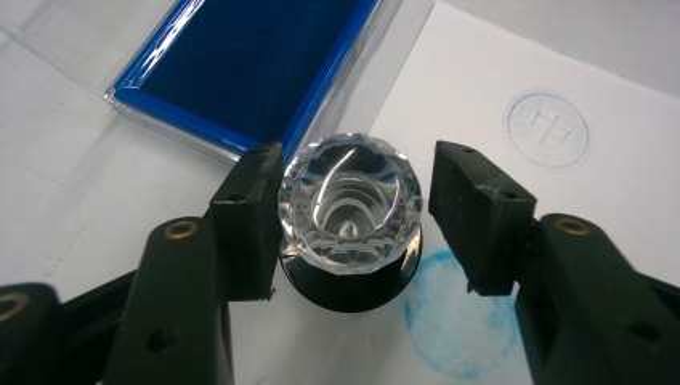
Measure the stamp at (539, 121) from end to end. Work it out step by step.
True size ≈ 3.9 cm
Endpoints: (518, 100), (577, 159)
Size in the image = sqrt((577 - 518)^2 + (159 - 100)^2) = 83 px
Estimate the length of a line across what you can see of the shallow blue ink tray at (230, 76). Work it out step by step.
True size ≈ 9.4 cm
Endpoints: (117, 79), (335, 79)
Size in the image = 335 - 117 = 218 px
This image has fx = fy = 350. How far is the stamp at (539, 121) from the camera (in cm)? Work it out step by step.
Distance from the camera = focal length * true size / size in the image = 350 * 3.9 / 83 = 16.4 cm
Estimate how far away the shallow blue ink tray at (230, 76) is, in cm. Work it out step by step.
Distance from the camera = focal length * true size / size in the image = 350 * 9.4 / 218 = 15.1 cm
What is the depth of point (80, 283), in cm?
13.9
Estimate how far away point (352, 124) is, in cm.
16.2
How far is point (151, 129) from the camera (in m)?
0.159
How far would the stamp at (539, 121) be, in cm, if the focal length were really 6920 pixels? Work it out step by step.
Distance from the camera = focal length * true size / size in the image = 6920 * 3.9 / 83 = 325.2 cm
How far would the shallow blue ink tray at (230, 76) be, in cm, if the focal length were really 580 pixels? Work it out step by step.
Distance from the camera = focal length * true size / size in the image = 580 * 9.4 / 218 = 25.0 cm
